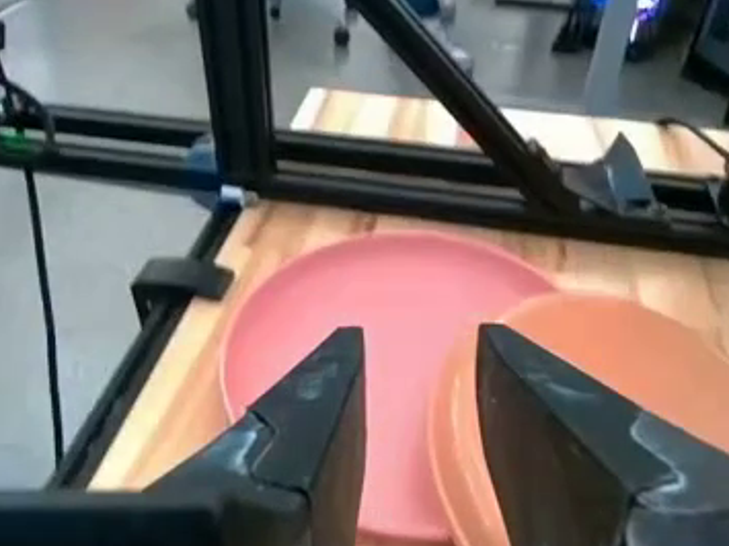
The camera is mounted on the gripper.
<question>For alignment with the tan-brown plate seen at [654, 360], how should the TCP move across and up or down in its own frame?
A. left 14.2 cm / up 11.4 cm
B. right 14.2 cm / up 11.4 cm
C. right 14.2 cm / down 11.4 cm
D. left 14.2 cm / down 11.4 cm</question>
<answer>C</answer>
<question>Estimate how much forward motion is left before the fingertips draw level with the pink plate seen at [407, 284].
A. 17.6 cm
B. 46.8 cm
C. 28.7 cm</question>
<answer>C</answer>
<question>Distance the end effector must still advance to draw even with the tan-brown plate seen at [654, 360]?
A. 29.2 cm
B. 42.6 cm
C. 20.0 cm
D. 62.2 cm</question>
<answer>C</answer>
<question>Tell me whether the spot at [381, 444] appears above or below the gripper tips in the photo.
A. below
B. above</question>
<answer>A</answer>
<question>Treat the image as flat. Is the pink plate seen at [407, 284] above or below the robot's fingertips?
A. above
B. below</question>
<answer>A</answer>
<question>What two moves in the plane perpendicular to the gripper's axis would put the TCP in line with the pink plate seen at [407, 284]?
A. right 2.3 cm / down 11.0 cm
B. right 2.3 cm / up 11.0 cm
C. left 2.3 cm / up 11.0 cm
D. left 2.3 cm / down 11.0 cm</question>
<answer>A</answer>
